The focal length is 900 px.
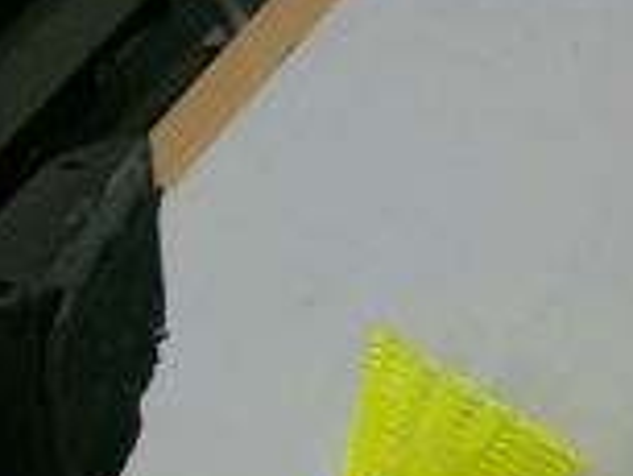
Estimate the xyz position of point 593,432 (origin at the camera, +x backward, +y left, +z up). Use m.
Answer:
(-0.242, -0.076, -0.053)

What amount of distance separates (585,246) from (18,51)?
5.303ft

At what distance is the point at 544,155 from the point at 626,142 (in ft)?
0.10

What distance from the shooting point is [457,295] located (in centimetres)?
30.1

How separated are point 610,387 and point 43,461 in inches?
7.89

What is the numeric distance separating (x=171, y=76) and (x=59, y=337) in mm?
2049

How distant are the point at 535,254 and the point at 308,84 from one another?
0.19m

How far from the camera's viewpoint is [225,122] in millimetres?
490

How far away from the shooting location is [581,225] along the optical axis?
293 mm

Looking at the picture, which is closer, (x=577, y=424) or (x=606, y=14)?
(x=577, y=424)

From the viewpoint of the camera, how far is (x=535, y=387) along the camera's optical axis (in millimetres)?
261

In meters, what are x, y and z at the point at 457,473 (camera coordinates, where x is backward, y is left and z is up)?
(-0.214, -0.034, -0.057)

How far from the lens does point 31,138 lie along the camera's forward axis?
1871 millimetres

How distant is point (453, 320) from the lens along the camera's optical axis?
29.4 cm

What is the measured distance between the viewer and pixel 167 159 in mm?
504

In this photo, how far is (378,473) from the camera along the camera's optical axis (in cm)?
22.0

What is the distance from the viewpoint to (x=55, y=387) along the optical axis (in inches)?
3.08

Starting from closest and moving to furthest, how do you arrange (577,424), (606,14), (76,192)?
(76,192)
(577,424)
(606,14)

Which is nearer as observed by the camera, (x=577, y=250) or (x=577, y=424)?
(x=577, y=424)

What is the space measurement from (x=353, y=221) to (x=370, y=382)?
13.8 centimetres

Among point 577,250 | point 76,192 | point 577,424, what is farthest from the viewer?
point 577,250

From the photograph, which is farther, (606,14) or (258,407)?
(606,14)

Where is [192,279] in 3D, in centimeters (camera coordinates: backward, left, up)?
(-38.5, 5.2, -1.8)
